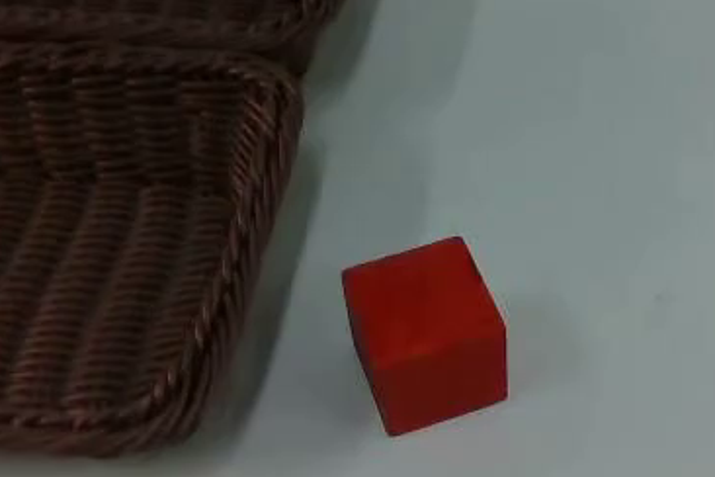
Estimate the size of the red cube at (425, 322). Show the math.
Real size ~ 6.6 cm
Endpoints: (402, 253), (456, 416)
Size in the image = sqrt((456 - 402)**2 + (416 - 253)**2) = 172 px
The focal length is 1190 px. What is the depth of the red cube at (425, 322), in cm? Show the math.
Depth = focal length * real size / size in the image = 1190 * 6.6 / 172 = 45.7 cm
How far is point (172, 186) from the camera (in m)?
0.532
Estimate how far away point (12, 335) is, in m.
0.481
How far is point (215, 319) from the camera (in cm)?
42.0
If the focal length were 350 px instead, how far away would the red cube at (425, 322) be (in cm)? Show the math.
Depth = focal length * real size / size in the image = 350 * 6.6 / 172 = 13.4 cm
